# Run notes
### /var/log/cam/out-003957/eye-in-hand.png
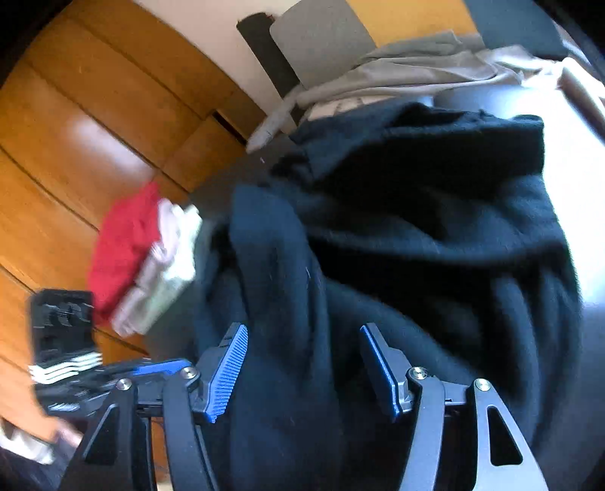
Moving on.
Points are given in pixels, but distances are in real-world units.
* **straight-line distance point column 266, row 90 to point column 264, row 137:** 79.7 centimetres
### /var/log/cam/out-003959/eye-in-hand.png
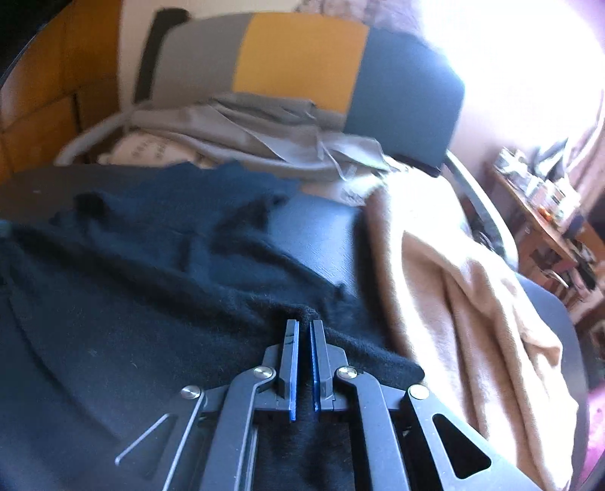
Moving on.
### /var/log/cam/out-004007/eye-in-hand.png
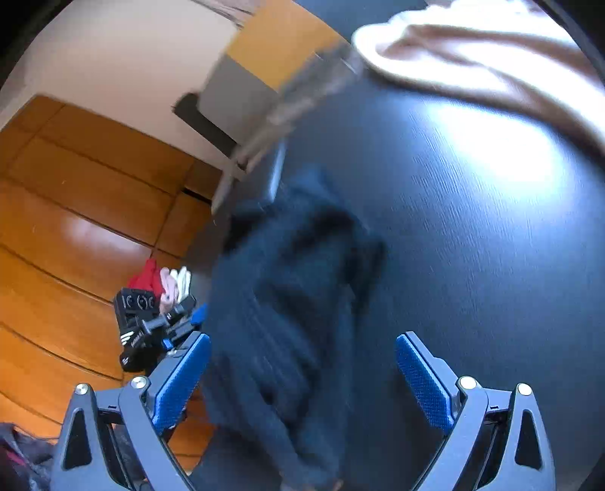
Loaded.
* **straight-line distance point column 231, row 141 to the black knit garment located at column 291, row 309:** 127.0 centimetres
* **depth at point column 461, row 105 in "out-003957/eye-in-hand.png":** 18.7 centimetres
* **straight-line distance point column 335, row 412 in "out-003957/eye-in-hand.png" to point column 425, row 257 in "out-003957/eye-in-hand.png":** 10.7 centimetres
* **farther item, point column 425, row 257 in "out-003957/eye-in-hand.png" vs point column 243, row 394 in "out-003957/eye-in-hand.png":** Point column 243, row 394 in "out-003957/eye-in-hand.png"
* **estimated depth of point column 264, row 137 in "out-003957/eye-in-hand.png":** 68.6 centimetres
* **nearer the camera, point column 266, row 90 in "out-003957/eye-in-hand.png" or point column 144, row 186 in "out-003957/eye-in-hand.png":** Point column 144, row 186 in "out-003957/eye-in-hand.png"
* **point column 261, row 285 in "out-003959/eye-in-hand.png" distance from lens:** 17.3 centimetres
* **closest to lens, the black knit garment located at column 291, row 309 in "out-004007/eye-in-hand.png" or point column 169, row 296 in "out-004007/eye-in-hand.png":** The black knit garment located at column 291, row 309 in "out-004007/eye-in-hand.png"
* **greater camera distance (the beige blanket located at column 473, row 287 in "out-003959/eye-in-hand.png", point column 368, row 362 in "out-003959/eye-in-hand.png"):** The beige blanket located at column 473, row 287 in "out-003959/eye-in-hand.png"
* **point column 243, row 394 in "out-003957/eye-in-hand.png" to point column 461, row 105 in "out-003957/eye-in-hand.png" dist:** 38.5 centimetres
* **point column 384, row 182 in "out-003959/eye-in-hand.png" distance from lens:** 23.5 centimetres
